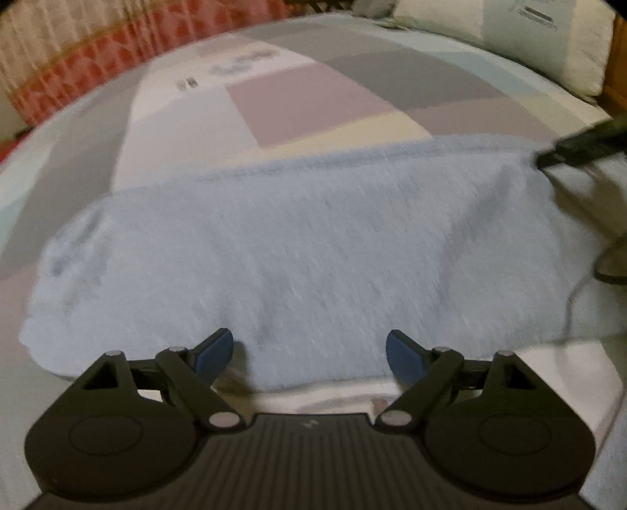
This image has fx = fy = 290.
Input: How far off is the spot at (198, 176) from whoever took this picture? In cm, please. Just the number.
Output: 23.8
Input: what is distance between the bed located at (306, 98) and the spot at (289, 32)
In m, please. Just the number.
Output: 0.543
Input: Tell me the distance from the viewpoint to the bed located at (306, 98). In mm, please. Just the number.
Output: 315
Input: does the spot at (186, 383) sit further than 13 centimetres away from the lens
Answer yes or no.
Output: no
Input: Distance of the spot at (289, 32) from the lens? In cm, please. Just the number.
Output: 62.3
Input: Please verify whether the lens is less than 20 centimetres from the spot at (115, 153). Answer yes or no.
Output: no
